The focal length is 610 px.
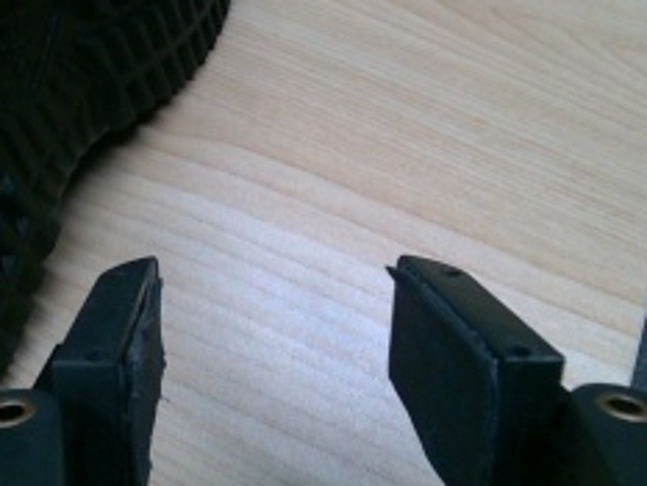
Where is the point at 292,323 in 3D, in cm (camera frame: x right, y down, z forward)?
(-0.8, 2.1, 15.8)

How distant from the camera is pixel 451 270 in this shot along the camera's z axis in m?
0.100

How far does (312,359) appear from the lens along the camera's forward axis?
6.04 inches

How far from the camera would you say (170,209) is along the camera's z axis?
17.3cm

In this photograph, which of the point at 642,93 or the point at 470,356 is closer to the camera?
the point at 470,356

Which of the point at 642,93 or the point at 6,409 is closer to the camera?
the point at 6,409

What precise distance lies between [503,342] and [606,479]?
0.062 ft

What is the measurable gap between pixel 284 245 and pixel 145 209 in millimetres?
42

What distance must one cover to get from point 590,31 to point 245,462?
19.7 cm

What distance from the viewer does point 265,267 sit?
16.6cm

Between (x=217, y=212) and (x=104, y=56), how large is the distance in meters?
0.053

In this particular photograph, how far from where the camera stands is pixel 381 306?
0.165m

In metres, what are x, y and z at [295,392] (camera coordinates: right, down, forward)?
(-0.007, 0.037, 0.148)

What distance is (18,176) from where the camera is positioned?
0.431ft

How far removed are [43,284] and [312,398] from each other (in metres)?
0.078

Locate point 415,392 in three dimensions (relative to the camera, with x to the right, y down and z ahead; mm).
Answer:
(14, 24, 97)

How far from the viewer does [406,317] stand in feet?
0.327

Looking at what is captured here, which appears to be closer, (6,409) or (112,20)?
(6,409)

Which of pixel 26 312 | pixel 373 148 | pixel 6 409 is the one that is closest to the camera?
pixel 6 409

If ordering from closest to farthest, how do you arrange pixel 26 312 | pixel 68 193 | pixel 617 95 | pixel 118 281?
1. pixel 118 281
2. pixel 26 312
3. pixel 68 193
4. pixel 617 95

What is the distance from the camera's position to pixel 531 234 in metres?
0.184

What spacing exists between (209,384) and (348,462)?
0.038m

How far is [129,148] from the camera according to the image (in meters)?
0.183
